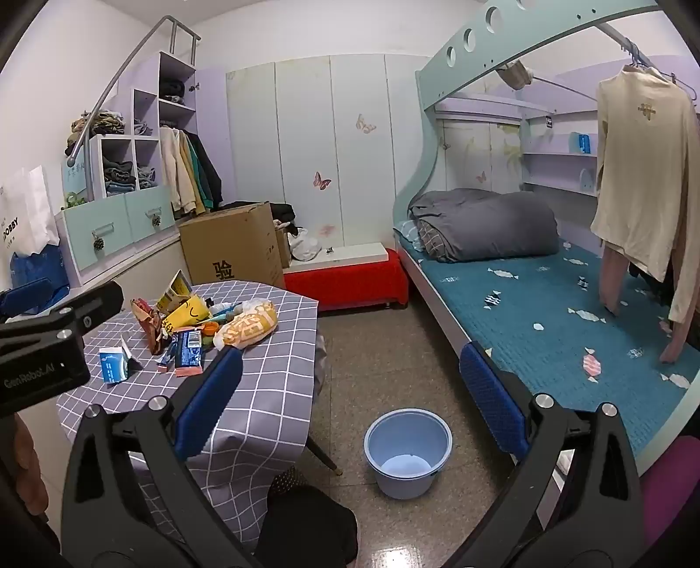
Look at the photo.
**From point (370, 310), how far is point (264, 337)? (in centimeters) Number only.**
148

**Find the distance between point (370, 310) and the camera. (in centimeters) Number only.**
185

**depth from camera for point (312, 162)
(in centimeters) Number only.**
179

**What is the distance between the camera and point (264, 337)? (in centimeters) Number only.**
41

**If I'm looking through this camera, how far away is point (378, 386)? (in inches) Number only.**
47

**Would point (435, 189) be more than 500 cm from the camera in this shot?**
no

